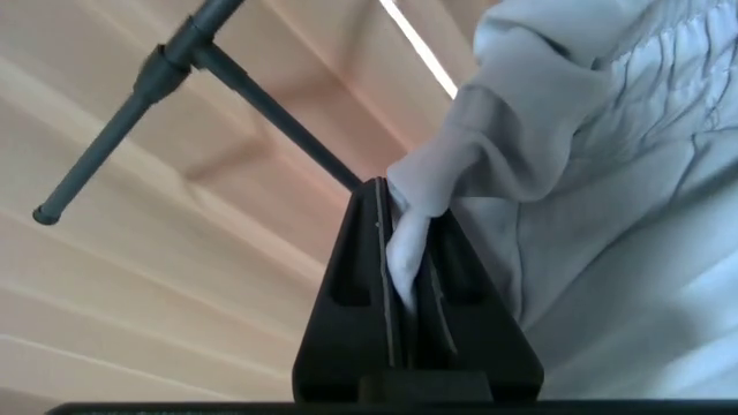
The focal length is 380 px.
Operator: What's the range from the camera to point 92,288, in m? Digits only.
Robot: 0.722
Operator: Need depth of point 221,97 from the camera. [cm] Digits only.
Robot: 56.1
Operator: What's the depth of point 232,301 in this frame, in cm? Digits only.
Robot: 82.5
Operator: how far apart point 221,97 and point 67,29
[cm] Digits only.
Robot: 18.9
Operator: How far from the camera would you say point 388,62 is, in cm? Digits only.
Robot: 55.2
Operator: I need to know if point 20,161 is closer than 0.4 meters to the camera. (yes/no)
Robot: no
